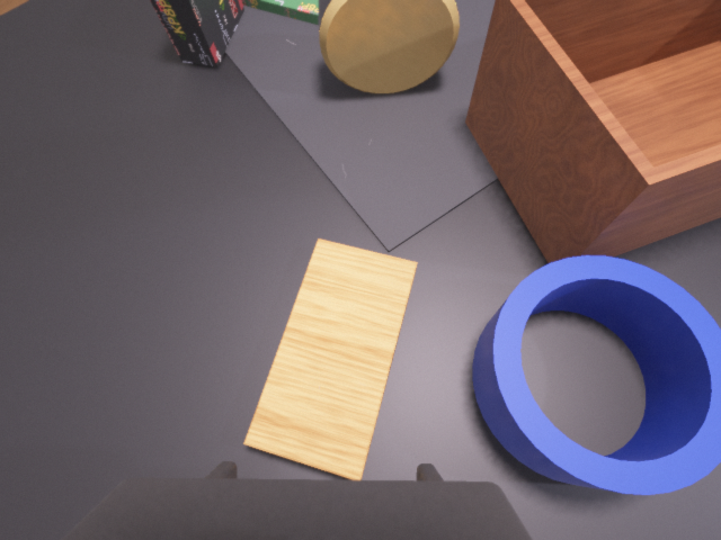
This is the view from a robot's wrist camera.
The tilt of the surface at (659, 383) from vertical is 0 degrees.
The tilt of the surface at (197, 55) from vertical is 0 degrees.
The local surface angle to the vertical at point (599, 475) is 90 degrees.
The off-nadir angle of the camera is 23 degrees.
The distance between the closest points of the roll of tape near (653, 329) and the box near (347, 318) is 41 millimetres.
